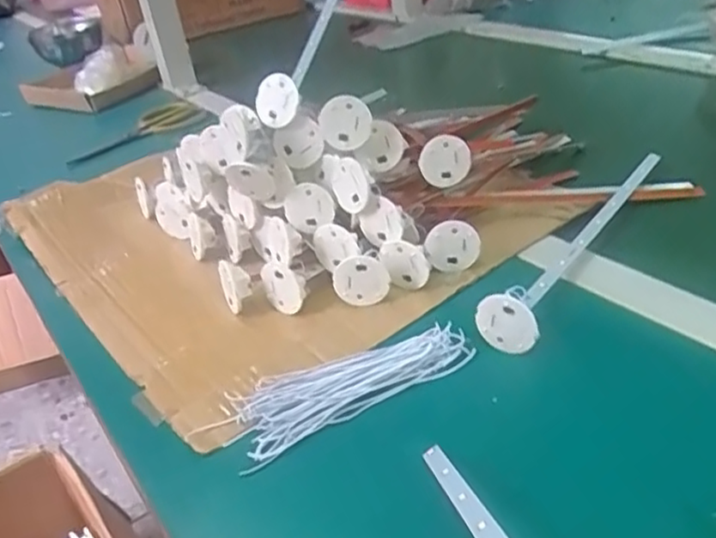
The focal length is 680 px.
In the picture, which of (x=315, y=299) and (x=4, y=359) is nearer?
(x=315, y=299)

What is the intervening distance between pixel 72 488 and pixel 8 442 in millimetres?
774

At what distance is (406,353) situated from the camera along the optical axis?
0.41 m

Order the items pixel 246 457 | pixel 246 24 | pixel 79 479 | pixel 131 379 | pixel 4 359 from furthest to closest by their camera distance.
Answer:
1. pixel 4 359
2. pixel 246 24
3. pixel 79 479
4. pixel 131 379
5. pixel 246 457

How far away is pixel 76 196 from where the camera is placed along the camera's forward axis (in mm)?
714

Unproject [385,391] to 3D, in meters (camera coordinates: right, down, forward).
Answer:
(0.016, 0.072, 0.402)

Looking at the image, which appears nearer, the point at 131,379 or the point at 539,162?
the point at 131,379

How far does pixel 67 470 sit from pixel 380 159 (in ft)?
2.47

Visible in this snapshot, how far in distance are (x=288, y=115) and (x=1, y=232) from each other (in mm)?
343

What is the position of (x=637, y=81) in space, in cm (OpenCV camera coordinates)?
(36.1, -24.2, 88.0)

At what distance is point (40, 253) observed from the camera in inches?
24.89

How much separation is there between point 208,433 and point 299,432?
0.183ft

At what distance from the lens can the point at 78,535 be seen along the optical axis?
101.5 cm

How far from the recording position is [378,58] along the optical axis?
1165 millimetres

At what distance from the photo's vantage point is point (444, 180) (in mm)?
529

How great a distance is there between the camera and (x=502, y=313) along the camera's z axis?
0.41m

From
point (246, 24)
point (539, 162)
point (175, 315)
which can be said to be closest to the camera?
point (175, 315)

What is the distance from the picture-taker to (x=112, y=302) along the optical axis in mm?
555

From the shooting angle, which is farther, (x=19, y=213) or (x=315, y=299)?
(x=19, y=213)

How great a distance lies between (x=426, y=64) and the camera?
4.259 feet

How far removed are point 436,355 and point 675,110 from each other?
0.58 meters

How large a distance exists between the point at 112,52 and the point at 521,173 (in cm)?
80.7

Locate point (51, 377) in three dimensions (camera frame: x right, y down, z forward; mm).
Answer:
(-782, 277, 1740)
